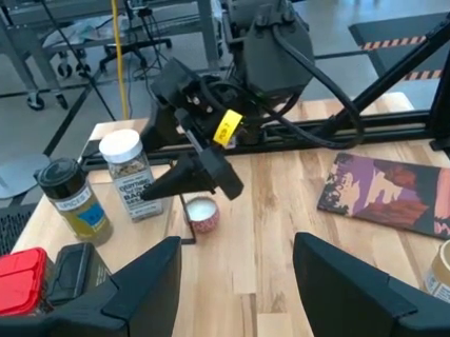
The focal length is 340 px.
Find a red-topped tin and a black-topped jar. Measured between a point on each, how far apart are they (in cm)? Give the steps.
Red-topped tin: at (13, 298), depth ≈ 27.7 cm
Black-topped jar: at (62, 177), depth ≈ 34.5 cm
Difference across the image ≈ 10.3 cm
Depth difference = 34.5 - 27.7 = 6.8 cm
Distance = √(difference across the image² + depth difference²) = √(10.3² + 6.8²) = 12.3 cm
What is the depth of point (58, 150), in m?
2.247
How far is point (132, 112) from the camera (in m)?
2.389
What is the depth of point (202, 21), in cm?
233.8
